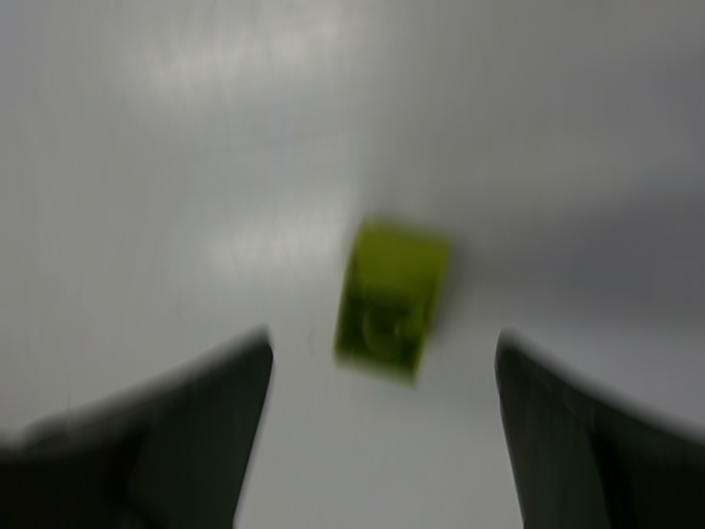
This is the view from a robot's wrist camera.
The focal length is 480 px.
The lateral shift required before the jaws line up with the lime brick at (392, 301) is 0.003 metres to the right.
